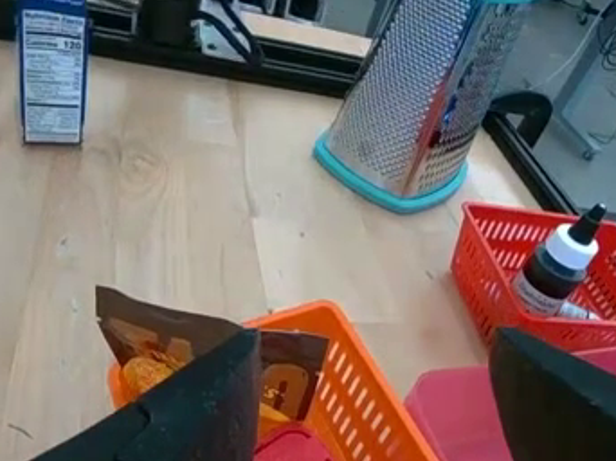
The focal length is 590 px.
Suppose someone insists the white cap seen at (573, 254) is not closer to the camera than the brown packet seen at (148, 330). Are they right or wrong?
Right.
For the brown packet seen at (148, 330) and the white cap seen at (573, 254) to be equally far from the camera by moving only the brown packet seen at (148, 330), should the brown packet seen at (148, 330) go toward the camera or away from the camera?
Away from the camera.
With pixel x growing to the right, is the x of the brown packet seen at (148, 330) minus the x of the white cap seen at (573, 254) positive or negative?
Negative.
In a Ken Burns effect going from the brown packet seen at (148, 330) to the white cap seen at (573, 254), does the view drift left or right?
Right.
